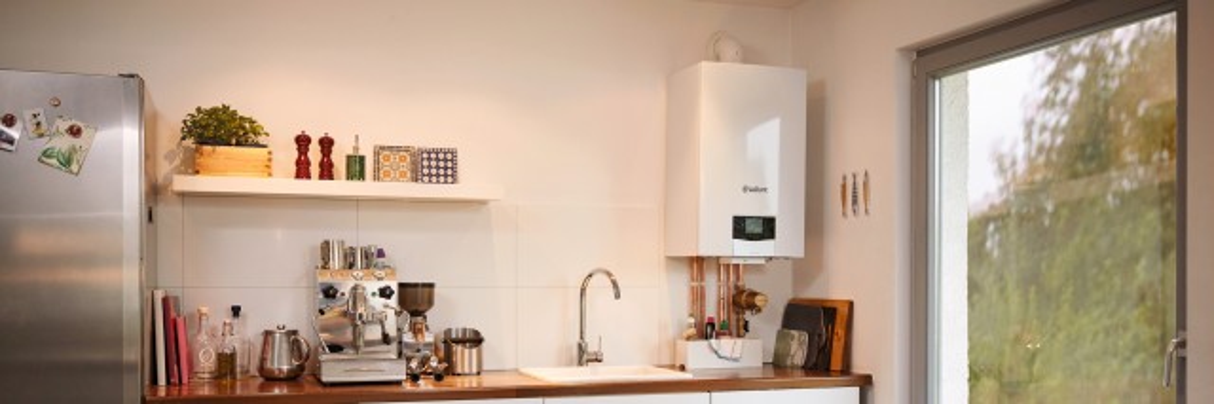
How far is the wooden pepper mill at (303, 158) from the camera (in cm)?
403.9
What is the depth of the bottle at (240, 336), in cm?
404.3
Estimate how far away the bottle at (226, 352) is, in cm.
394.9
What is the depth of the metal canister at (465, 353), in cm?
415.2
